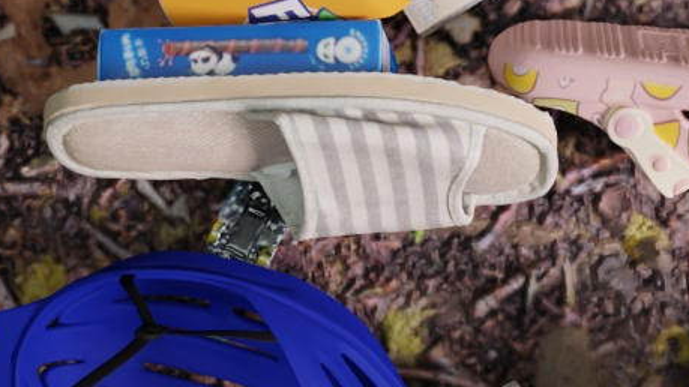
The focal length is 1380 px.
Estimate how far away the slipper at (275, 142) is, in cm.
72.4
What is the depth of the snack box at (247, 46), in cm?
75.2
